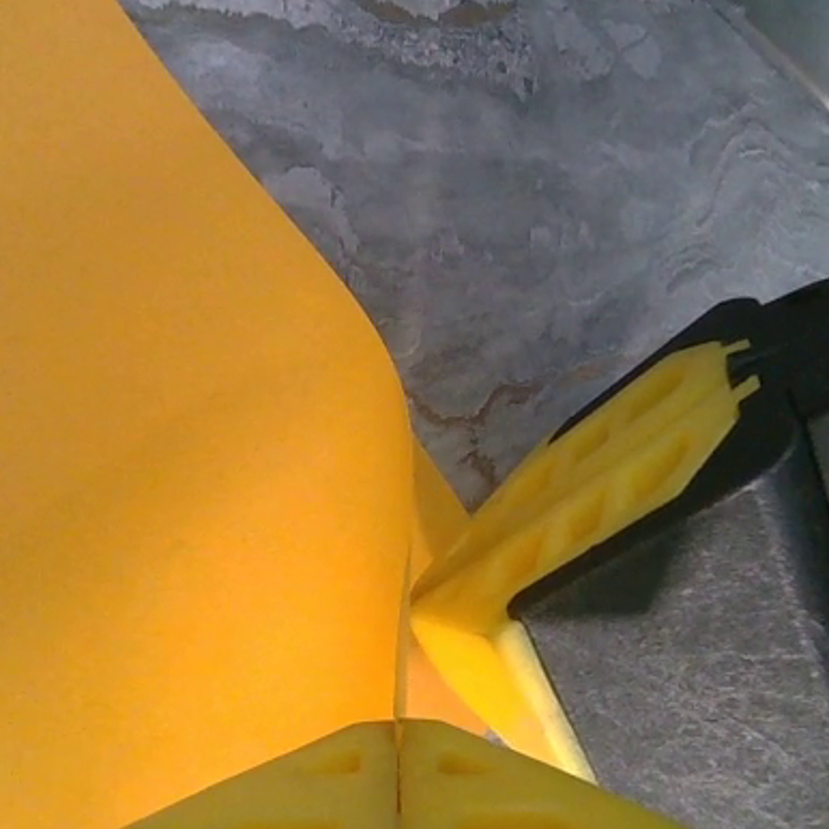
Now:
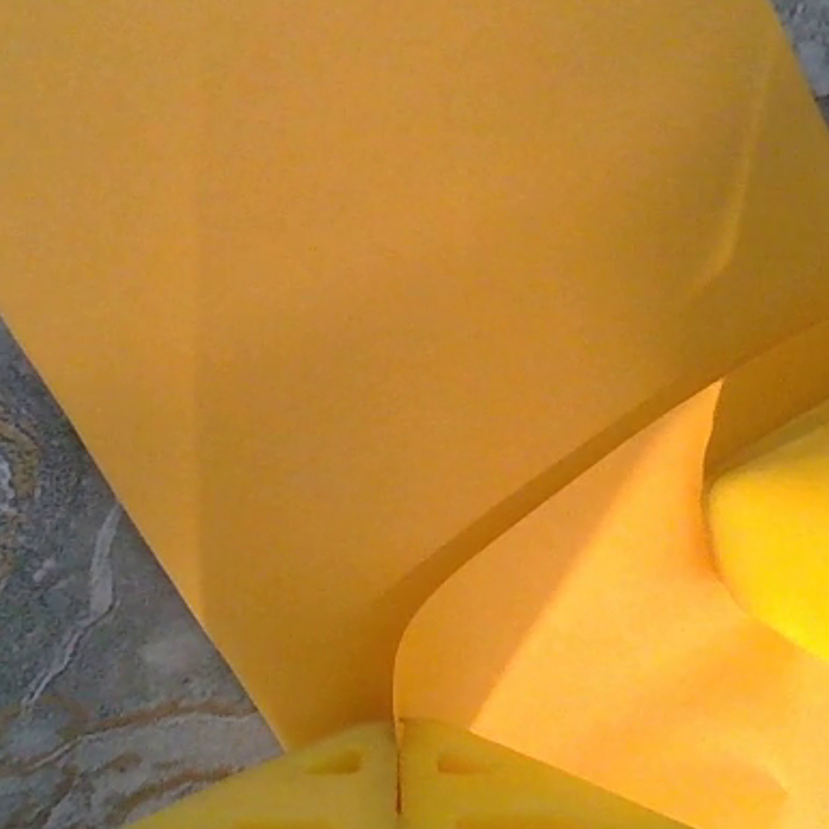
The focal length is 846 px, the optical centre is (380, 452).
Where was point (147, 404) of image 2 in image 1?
out of view
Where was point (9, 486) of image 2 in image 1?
out of view
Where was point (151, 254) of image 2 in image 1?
out of view
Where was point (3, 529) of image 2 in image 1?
out of view
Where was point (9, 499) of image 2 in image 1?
out of view
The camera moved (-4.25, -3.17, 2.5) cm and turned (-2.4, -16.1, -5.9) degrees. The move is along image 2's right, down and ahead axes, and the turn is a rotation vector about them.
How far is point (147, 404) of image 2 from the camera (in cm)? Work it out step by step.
Match in image 1: out of view, so can't triangulate
Depth ≈ 8.8 cm
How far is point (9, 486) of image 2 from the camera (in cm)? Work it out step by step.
Match in image 1: out of view, so can't triangulate
Depth ≈ 8.6 cm
